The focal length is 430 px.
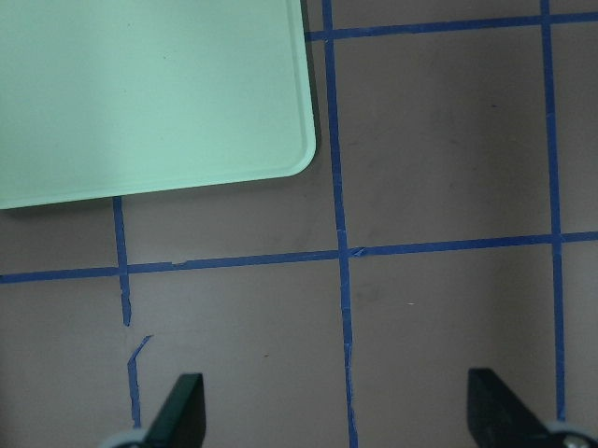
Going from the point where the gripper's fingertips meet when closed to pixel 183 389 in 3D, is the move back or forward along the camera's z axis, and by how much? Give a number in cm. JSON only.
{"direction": "back", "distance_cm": 2.8}

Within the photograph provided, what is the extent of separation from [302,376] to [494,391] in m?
0.39

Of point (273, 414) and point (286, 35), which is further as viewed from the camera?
point (273, 414)

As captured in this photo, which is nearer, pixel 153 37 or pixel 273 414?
pixel 153 37

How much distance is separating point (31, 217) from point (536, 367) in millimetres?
593

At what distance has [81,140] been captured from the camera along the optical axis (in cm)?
47.0

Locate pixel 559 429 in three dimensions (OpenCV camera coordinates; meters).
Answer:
(0.297, 0.235, 0.495)

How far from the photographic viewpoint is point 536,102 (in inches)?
18.68

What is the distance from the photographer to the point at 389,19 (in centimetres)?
46.7

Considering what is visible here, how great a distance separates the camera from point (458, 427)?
499 millimetres

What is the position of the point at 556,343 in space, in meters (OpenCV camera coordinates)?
(0.293, 0.135, 0.494)

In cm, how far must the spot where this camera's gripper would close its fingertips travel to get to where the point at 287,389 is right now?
36.0

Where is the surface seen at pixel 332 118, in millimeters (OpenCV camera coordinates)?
(35, -118, 474)

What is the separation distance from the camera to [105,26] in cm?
46.1

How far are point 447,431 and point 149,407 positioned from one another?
0.34m

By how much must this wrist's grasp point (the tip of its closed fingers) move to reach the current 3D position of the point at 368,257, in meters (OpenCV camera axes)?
(0.064, -0.022, 0.325)

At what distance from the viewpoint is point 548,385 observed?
0.50 meters

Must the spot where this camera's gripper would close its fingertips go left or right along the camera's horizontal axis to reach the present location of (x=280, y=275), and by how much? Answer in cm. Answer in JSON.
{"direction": "left", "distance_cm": 3.4}

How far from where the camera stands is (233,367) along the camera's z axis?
492 mm

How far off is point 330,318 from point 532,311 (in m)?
0.23

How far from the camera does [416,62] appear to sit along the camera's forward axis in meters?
0.47

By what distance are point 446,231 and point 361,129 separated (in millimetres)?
148

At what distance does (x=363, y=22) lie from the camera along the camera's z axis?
46.7 cm

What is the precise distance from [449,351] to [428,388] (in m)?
0.05
